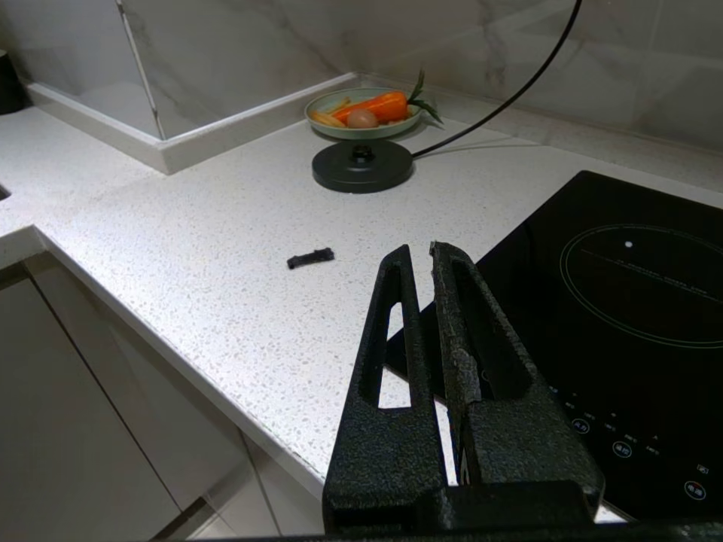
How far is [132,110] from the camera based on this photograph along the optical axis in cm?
71.3

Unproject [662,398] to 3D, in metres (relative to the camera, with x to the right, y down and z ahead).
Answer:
(0.228, 0.097, 0.353)

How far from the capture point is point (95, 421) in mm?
824

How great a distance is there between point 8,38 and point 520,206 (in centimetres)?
94.7

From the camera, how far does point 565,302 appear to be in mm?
442

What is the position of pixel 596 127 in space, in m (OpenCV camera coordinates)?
(0.332, -0.203, 0.666)

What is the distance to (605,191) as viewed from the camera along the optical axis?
0.592 metres

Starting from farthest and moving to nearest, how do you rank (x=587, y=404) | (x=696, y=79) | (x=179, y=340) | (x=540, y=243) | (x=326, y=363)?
(x=696, y=79) > (x=540, y=243) > (x=179, y=340) > (x=326, y=363) > (x=587, y=404)

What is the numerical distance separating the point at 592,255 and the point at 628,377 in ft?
0.530

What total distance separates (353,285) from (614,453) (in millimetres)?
272

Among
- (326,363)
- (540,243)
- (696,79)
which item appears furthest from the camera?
(696,79)

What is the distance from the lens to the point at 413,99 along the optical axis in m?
0.780

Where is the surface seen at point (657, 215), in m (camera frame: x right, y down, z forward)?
(0.344, -0.064, 0.541)

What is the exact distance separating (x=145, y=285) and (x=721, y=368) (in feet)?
1.752

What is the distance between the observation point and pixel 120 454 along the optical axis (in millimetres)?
892

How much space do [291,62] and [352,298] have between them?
1.647 feet

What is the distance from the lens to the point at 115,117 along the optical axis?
0.767 m

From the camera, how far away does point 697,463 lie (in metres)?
0.312

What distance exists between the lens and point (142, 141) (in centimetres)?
71.0

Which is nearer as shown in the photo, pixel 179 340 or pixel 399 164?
pixel 179 340

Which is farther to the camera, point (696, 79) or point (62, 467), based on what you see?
point (62, 467)

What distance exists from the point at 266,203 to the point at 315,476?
383 millimetres

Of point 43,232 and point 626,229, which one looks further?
point 43,232
